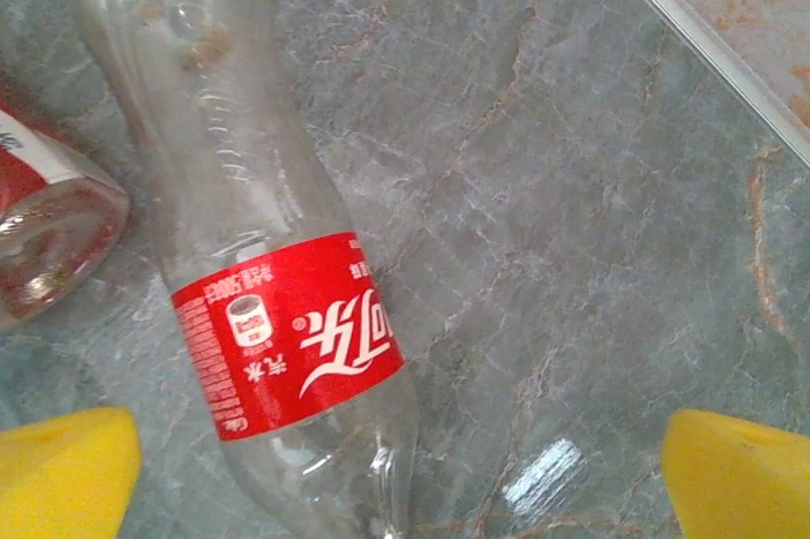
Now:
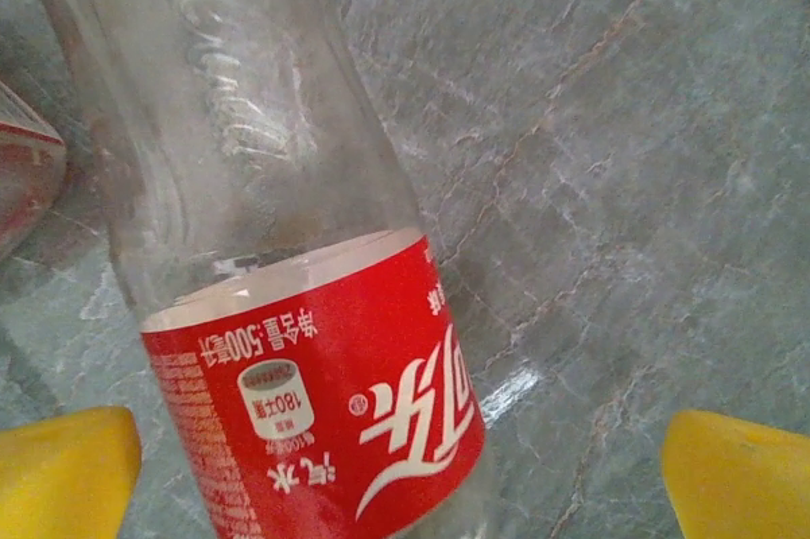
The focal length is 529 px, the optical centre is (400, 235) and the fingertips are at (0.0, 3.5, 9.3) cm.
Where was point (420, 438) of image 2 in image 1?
[342, 350]
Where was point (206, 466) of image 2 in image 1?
[209, 375]
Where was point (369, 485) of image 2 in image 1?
[308, 376]
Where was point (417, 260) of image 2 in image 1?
[342, 244]
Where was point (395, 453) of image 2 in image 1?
[324, 357]
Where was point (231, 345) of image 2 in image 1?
[222, 288]
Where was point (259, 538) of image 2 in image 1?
[241, 418]
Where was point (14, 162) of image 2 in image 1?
[93, 202]
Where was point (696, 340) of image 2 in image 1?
[596, 324]
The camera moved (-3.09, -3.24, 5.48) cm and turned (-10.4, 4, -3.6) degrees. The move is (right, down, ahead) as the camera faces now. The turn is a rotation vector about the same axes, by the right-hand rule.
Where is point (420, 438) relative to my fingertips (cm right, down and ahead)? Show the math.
In image 1: (342, 350)
Lens distortion: small
Corrected for the turn = (342, 350) rotated by (10.4, -4, 3.6) degrees = (302, 248)
Shift in y = 248 - 438 = -190 px
Pixels from centre = 248 - 235 = 13 px
Depth = (focal length × move down - pixels from centre × move ahead) / shift = (529 × (-3.24) - 13 × 5.48) / (-190) = (-1713.96 - 71.24) / (-190) = -1785.2 / (-190) = 9.4 cm
Right of the camera = (x - centre x) × depth / focal length = (420 - 400) × 9.4 / 529 = 0.4 cm
Down from the camera = (y - centre y) × depth / focal length = (438 - 235) × 9.4 / 529 = 3.6 cm
Offset = (right, down, depth) - fingertips = (0.4, 3.6, 9.4) - (0.0, 3.5, 9.3) = (0.4, 0.1, 0.1) cm
Would the fingertips close on that exact spot? yes
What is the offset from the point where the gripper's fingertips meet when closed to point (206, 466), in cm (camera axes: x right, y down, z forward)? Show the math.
In image 1: (209, 375)
Lens distortion: small
Corrected for the turn = (209, 375) rotated by (10.4, -4, 3.6) degrees = (167, 265)
Shift in y = 265 - 466 = -201 px
Pixels from centre = 265 - 235 = 30 px
Depth = (focal length × move down - pixels from centre × move ahead) / shift = (529 × (-3.24) - 30 × 5.48) / (-201) = (-1713.96 - 164.4) / (-201) = -1878.36 / (-201) = 9.3 cm
Right of the camera = (x - centre x) × depth / focal length = (206 - 400) × 9.3 / 529 = -3.4 cm
Down from the camera = (y - centre y) × depth / focal length = (466 - 235) × 9.3 / 529 = 4.1 cm
Offset = (right, down, depth) - fingertips = (-3.4, 4.1, 9.3) - (0.0, 3.5, 9.3) = (-3.4, 0.6, 0.0) cm
Would the fingertips close on that exact spot? maybe
